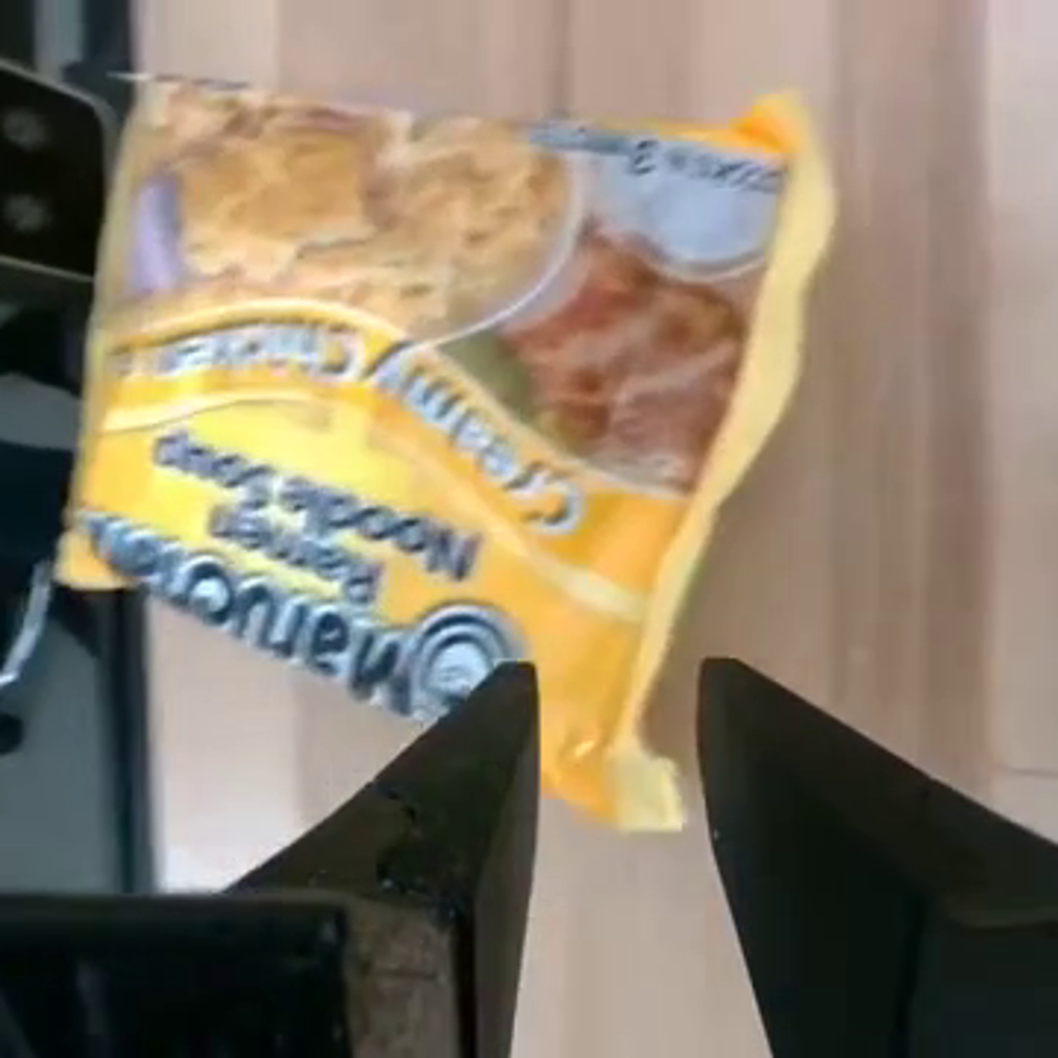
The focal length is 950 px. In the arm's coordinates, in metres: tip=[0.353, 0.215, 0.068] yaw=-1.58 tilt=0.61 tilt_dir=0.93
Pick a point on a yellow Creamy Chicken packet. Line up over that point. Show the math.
Yellow Creamy Chicken packet: pixel (448, 318)
Spot straight below the gripper: (761, 637)
Error right in the picture ≈ -0.043 m
Error up in the picture ≈ 0.054 m
Picture right, in the arm's axes = (cos(yaw), sin(yaw)) = (cos(-1.58), sin(-1.58)) = (-0.009, -1.000)
Picture up, in the arm's axes = (-sin(yaw), cos(yaw)) = (1.000, -0.009)
Move = error right × picture right + error up × picture up = -0.043 × (-0.009, -1.000) + 0.054 × (1.000, -0.009) = (0.054, 0.043) m
Target = tip + move = (0.353, 0.215) + (0.054, 0.043) = (0.407, 0.258) m
Distance to move = √(0.054² + 0.043²) = 0.069 m
Lined up before moving (within 0.02 m)? 0.069 ≥ 0.02, so no
